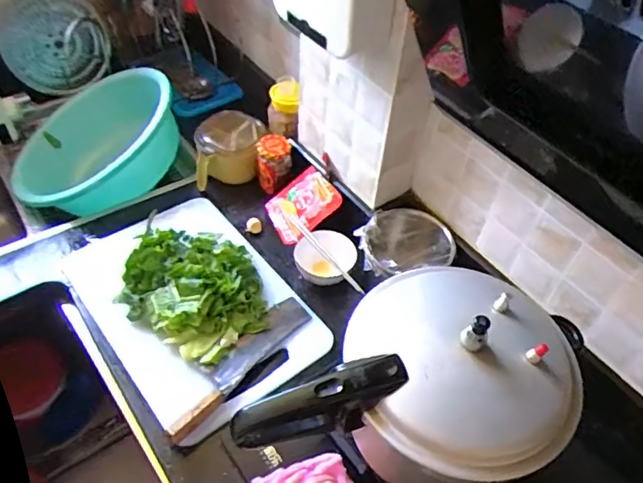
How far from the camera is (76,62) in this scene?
121.1 centimetres

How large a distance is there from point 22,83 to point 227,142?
47.1cm

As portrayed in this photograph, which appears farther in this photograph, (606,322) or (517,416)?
(606,322)

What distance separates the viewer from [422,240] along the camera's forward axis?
913 millimetres

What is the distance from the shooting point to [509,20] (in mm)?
1003

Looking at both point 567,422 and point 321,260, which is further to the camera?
point 321,260

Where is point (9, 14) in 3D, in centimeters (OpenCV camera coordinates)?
(-61.3, -44.6, 108.4)

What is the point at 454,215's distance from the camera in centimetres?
93.6

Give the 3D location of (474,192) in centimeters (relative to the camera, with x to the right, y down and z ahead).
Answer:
(25.6, -8.3, 88.0)

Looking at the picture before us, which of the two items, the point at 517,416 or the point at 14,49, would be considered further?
the point at 14,49

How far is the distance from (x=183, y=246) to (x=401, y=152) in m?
0.409

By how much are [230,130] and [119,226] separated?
0.299 meters

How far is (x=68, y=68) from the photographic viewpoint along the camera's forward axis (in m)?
1.211

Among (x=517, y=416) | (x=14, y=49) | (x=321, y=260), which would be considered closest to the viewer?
(x=517, y=416)

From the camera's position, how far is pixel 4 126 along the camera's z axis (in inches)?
44.68

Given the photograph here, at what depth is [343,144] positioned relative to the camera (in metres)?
0.929

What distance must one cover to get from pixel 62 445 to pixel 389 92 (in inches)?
46.55

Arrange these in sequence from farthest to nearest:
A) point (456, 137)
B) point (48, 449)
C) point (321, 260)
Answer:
point (48, 449)
point (321, 260)
point (456, 137)

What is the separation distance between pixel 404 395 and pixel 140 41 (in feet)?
3.486

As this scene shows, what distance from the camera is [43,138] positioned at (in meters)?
1.196

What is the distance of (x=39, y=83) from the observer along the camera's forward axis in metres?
1.198

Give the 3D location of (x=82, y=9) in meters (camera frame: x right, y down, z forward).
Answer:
(-0.513, -0.498, 1.180)

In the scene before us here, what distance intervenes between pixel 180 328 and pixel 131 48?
2.544ft
